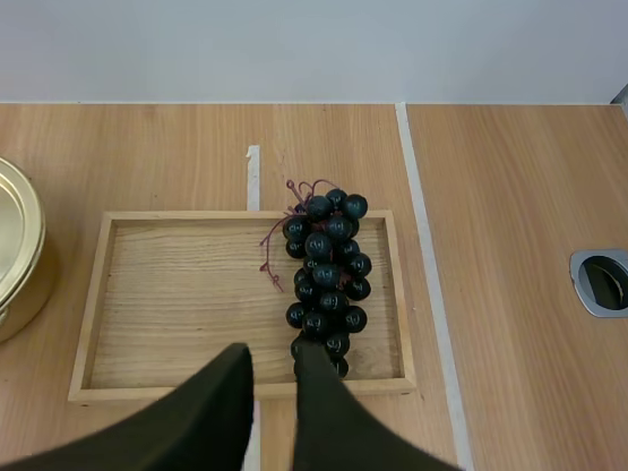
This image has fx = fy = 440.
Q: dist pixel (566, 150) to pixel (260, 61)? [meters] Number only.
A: 0.345
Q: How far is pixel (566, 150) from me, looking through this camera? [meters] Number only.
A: 0.480
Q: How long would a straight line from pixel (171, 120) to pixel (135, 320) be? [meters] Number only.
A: 0.220
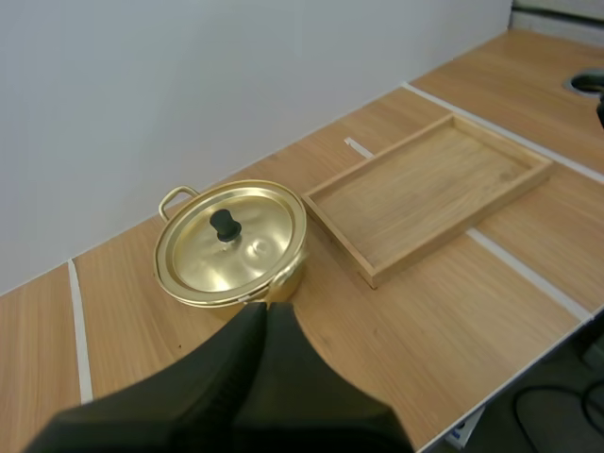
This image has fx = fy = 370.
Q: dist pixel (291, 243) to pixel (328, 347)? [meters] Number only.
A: 0.110
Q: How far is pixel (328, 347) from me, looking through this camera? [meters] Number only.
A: 0.362
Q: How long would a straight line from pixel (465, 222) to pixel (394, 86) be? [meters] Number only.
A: 0.345
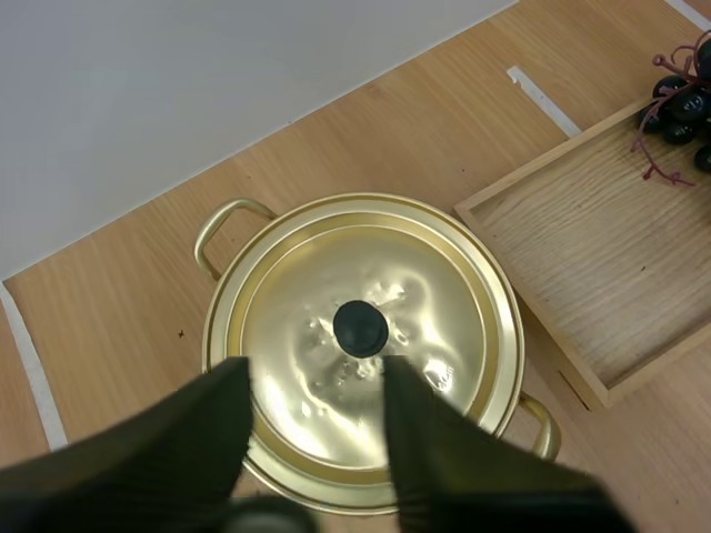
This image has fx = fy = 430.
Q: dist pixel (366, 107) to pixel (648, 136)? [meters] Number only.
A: 0.224
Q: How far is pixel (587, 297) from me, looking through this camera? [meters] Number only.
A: 0.294
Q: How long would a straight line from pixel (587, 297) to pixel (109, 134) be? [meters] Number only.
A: 0.337
